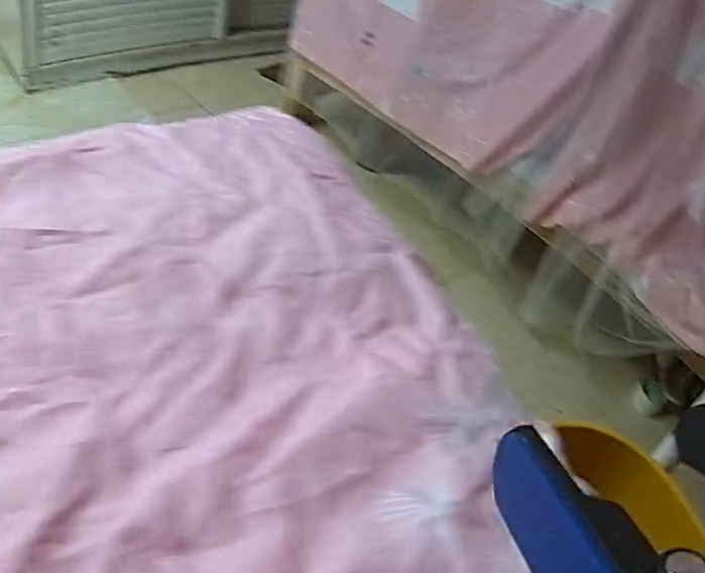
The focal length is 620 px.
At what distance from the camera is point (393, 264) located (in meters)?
0.271

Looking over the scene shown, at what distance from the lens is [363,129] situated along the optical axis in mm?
1742

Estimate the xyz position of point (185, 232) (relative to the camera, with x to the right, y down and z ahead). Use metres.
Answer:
(-0.072, -0.023, 0.260)

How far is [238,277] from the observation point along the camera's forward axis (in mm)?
249

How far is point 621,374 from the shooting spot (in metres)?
1.384

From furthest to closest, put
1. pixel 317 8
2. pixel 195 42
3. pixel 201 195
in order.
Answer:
pixel 195 42 → pixel 317 8 → pixel 201 195

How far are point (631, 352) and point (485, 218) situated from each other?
0.460 m

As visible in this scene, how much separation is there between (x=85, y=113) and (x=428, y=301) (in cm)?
178.8

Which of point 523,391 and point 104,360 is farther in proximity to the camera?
point 523,391

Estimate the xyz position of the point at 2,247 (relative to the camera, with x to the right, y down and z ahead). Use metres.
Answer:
(-0.148, -0.016, 0.233)

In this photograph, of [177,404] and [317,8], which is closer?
[177,404]

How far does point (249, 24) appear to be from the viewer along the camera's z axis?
88.08 inches

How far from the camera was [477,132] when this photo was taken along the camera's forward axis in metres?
1.381

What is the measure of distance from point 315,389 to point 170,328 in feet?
0.194

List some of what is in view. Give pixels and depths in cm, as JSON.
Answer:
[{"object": "pink-covered desk", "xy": [85, 348], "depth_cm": 20.9}]

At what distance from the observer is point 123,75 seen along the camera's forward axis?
6.450 ft

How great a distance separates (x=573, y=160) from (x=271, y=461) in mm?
1201

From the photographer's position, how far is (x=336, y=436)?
0.200 metres
